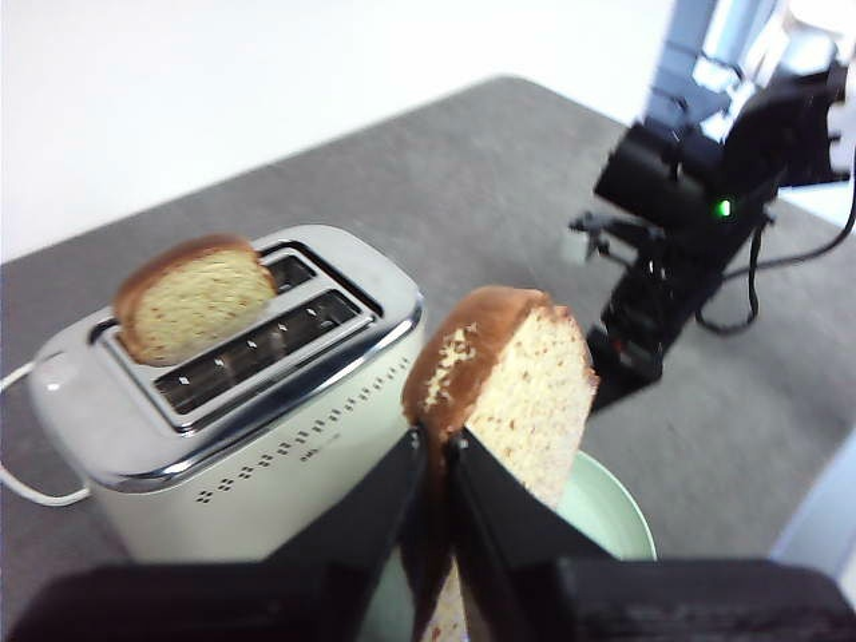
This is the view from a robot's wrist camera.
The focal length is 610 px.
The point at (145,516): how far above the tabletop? around 0.144 m
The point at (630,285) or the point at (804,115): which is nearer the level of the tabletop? the point at (630,285)
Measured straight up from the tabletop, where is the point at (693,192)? around 0.262 m
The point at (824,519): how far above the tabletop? around 0.000 m
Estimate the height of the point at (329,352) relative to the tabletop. around 0.180 m
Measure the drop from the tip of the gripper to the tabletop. around 0.376 m
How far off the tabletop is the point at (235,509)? around 0.113 m
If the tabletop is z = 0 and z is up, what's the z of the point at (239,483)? around 0.139 m
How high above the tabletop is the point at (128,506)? around 0.156 m
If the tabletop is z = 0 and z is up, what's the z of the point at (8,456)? around 0.000 m
